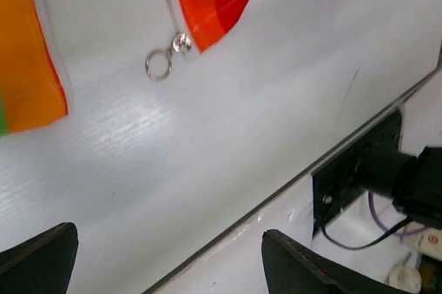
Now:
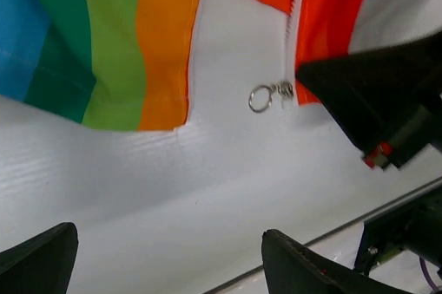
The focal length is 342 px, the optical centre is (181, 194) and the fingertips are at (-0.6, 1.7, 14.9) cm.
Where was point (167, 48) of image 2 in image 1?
[11, 38]
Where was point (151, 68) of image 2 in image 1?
out of view
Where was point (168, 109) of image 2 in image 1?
[38, 103]
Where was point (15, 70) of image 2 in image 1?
out of view
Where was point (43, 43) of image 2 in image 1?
out of view
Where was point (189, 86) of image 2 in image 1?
[58, 72]
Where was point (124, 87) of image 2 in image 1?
out of view
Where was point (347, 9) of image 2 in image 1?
out of view
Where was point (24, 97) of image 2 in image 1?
out of view
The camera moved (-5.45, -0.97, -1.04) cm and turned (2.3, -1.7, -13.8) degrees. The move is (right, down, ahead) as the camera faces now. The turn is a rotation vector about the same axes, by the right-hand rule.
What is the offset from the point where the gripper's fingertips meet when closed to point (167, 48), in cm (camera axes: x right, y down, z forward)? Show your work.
Match in image 1: (11, 38)
Lens distortion: small
Without the rotation = (11, 38) rotated by (-2.3, 1.7, 13.8) degrees = (65, 23)
Shift in x = 65 - 167 = -102 px
Pixels from centre = 65 - 181 = -116 px
Depth = (focal length · move right - pixels from centre · move ahead) / shift = (342 · (-5.45) - (-116) · (-1.04)) / (-102) = (-1863.9 - 120.64) / (-102) = -1984.54 / (-102) = 19.5 cm
Right of the camera = (x - centre x) · depth / focal length = (167 - 181) · 19.5 / 342 = -0.8 cm
Down from the camera = (y - centre y) · depth / focal length = (48 - 194) · 19.5 / 342 = -8.3 cm
Offset = (right, down, depth) - fingertips = (-0.8, -8.3, 19.5) - (-0.6, 1.7, 14.9) = (-0.2, -10.0, 4.6) cm
Between the fingers? no
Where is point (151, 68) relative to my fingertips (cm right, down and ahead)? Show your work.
Match in image 1: out of view, so can't triangulate
Depth ≈ 19.0 cm
Right of the camera = (x - centre x) · depth / focal length = (151 - 181) · 19.0 / 342 = -1.7 cm
Down from the camera = (y - centre y) · depth / focal length = (68 - 194) · 19.0 / 342 = -7.0 cm
Offset = (right, down, depth) - fingertips = (-1.7, -7.0, 19.0) - (-0.6, 1.7, 14.9) = (-1.1, -8.7, 4.1) cm
Between the fingers? no
